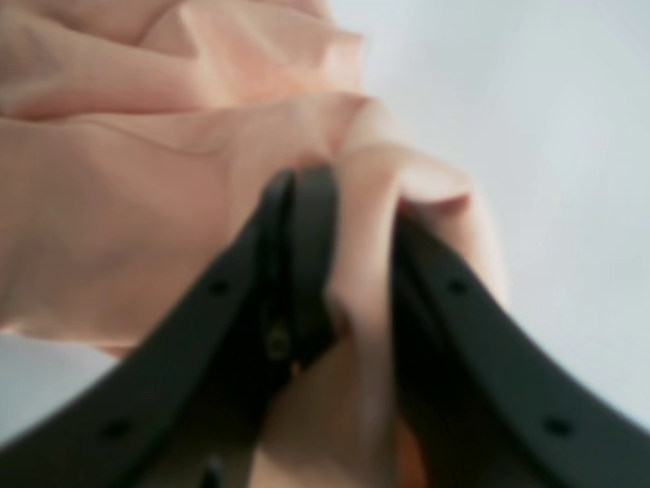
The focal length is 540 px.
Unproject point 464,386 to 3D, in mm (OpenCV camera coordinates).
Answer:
(18, 18, 67)

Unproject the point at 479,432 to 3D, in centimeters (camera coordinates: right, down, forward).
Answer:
(1.9, 2.3, 6.5)

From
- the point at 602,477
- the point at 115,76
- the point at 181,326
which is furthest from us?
the point at 115,76

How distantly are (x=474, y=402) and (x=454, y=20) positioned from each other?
0.726ft

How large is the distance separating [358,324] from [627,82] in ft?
0.731

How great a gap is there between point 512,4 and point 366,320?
0.217 metres

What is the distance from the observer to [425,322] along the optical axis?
3.15 inches

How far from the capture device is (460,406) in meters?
0.070

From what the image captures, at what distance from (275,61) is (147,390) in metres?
0.161

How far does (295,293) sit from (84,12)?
162mm

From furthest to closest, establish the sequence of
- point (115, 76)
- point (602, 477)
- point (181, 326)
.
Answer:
point (115, 76) > point (181, 326) > point (602, 477)

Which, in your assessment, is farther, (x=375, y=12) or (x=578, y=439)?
(x=375, y=12)

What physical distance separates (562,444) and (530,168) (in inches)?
7.90

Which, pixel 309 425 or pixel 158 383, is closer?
pixel 158 383

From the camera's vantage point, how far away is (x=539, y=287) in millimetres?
229

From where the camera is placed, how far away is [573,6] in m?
0.248

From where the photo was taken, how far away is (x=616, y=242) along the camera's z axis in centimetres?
23.3

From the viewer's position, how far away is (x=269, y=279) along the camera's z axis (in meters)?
0.093

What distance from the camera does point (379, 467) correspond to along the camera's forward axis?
9.0cm

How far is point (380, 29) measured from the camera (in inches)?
9.54

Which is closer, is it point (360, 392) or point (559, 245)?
point (360, 392)

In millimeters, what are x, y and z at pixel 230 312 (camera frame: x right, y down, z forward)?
(-14, 10, 78)

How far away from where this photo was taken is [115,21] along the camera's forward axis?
0.198m
